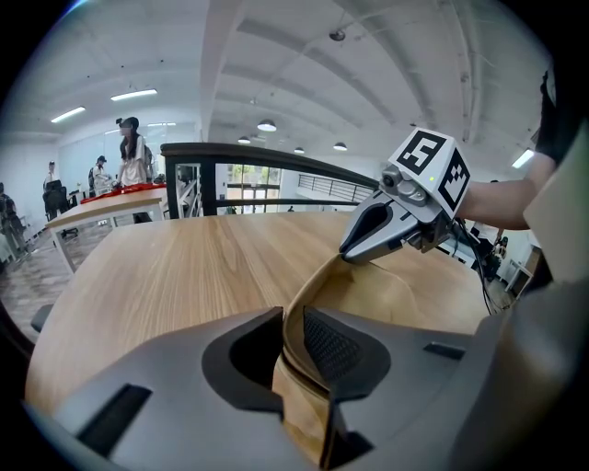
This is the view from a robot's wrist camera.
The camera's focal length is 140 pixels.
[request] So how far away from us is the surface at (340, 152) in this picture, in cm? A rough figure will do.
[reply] About 563 cm.
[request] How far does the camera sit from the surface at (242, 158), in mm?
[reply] About 515 mm.
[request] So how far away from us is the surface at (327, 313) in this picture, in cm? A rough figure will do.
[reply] About 9 cm.
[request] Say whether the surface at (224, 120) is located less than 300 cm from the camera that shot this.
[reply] No.
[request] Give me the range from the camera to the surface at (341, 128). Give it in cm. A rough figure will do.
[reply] About 479 cm.
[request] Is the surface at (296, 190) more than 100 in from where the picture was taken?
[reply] Yes.
